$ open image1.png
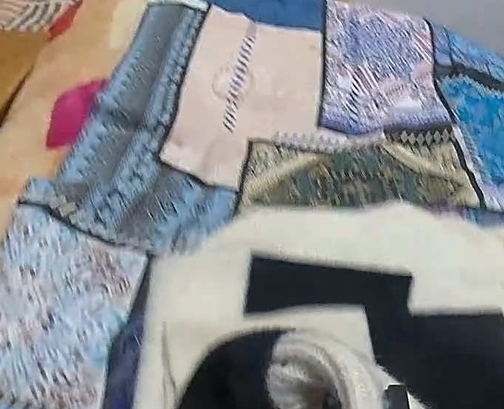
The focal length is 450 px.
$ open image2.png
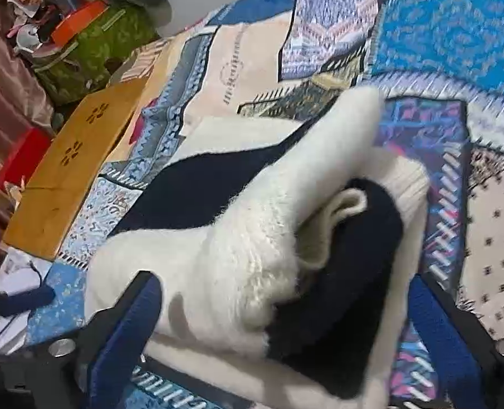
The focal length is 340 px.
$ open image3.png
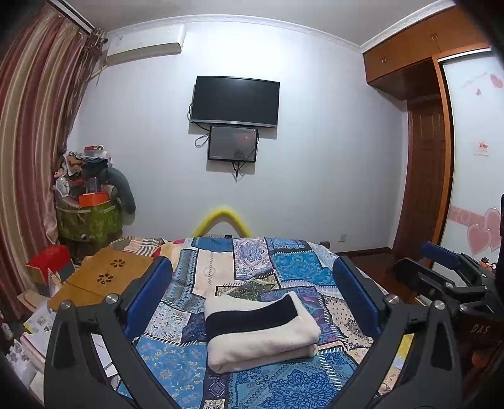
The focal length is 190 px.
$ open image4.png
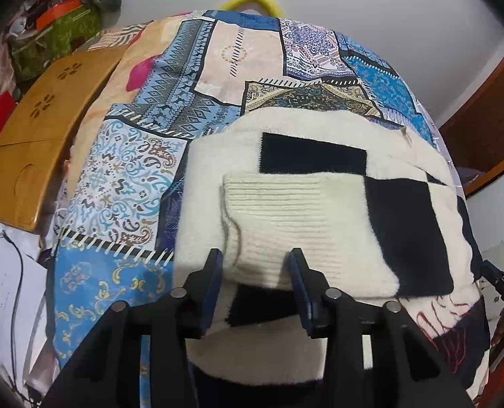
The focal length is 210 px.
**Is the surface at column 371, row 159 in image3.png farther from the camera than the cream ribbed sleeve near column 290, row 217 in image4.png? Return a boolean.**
True

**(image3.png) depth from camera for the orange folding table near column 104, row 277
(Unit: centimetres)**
58.7 cm

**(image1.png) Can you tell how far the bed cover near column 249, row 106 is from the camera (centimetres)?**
53.1 cm

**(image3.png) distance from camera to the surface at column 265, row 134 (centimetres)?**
161.5 cm

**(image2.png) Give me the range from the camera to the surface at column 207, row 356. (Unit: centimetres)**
20.0 cm

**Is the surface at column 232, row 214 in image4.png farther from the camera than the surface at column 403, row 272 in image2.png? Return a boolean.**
False

